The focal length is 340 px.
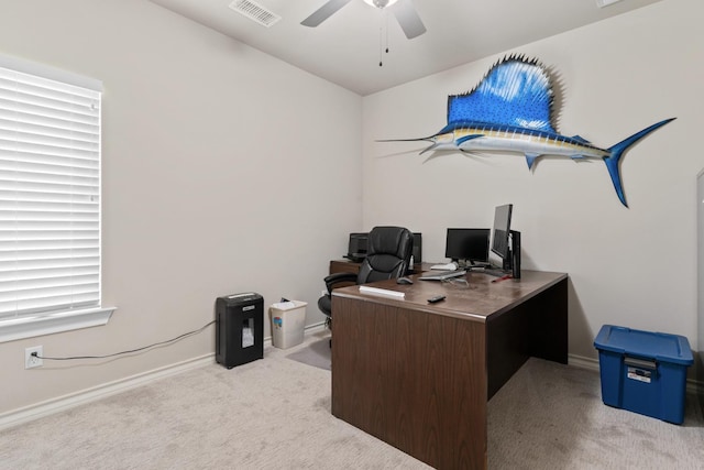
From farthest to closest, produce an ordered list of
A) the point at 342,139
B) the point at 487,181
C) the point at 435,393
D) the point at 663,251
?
the point at 342,139 > the point at 487,181 > the point at 663,251 > the point at 435,393

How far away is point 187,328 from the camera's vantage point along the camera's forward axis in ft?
9.11

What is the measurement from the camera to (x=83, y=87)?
2238mm

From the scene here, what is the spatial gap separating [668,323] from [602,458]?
1411 mm

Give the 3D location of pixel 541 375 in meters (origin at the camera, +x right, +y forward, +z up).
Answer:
(1.50, 2.71, -1.11)

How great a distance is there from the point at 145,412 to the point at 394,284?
5.76ft

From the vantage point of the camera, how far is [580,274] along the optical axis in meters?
2.86

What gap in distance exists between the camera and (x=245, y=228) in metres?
3.16

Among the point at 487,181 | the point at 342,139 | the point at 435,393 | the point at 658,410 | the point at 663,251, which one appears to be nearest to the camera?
the point at 435,393

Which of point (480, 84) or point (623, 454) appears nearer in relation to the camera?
point (623, 454)

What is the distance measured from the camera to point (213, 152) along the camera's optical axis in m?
2.92

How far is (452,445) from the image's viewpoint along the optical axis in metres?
1.56

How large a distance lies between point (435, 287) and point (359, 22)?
7.20 feet

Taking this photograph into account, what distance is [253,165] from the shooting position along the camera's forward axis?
321 centimetres

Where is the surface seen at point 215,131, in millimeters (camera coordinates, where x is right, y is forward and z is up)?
(-1174, 2928, 886)

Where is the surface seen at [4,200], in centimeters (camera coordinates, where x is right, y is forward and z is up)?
(-202, 199, 20)

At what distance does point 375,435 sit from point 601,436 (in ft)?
4.13

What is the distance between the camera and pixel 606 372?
221 centimetres

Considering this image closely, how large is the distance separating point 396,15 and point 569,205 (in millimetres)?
2082

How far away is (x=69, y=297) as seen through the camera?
7.30 ft

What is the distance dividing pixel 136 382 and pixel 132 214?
1.22m

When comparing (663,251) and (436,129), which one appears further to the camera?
(436,129)

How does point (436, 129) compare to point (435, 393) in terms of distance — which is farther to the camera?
point (436, 129)
